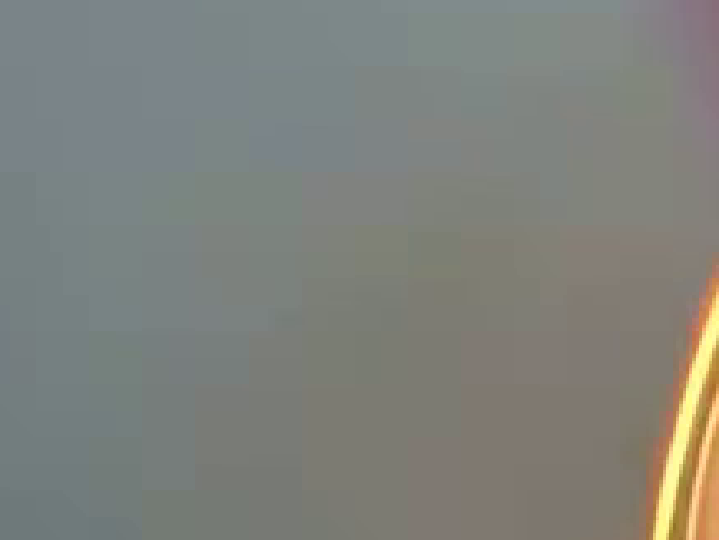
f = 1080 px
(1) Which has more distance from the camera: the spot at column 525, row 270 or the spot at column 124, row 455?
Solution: the spot at column 525, row 270
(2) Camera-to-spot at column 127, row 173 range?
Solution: roughly 16.6 cm
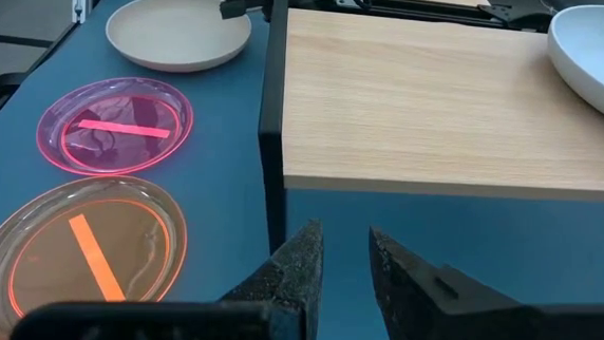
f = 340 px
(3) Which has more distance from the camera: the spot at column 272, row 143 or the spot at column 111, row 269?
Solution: the spot at column 111, row 269
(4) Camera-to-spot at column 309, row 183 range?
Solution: roughly 18.6 cm
